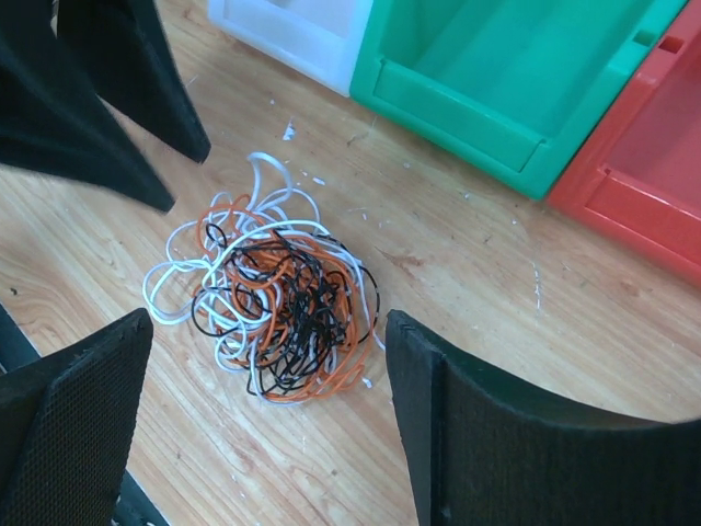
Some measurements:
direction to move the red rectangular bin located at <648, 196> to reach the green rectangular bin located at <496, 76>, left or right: left
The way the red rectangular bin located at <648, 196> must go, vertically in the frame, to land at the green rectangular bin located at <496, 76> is up.
